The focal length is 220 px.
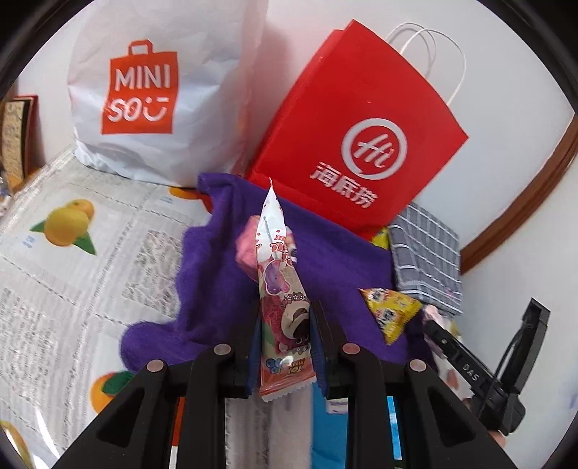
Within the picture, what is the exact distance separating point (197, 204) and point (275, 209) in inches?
6.22

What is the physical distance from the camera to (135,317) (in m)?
0.140

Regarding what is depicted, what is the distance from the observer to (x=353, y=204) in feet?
0.974

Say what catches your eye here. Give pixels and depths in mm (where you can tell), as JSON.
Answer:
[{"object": "purple towel", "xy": [213, 289], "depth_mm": 184}, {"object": "pink panda snack", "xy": [246, 249], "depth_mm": 200}, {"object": "yellow triangular snack", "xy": [392, 312], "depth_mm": 257}, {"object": "white Miniso bag", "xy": [152, 94], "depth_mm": 143}, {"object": "red paper bag", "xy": [358, 144], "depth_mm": 230}, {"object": "fruit-print tablecloth", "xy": [72, 253]}]

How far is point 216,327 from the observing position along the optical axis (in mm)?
160

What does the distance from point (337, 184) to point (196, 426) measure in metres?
0.284

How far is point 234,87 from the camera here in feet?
0.541

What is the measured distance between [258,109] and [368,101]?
0.563ft

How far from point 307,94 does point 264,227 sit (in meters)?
0.164

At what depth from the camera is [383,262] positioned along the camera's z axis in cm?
34.2

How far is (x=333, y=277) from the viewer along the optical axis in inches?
11.40

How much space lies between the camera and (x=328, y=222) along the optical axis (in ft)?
0.998

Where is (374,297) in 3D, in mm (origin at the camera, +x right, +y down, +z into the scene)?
(122, 64, 282)

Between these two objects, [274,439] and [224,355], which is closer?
[224,355]

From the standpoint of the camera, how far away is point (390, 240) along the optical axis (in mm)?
353

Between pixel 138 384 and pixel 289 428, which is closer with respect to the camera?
pixel 138 384

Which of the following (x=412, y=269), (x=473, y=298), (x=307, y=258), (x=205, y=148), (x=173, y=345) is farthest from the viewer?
(x=473, y=298)

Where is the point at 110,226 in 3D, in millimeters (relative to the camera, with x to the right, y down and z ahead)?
(-172, -24, 169)
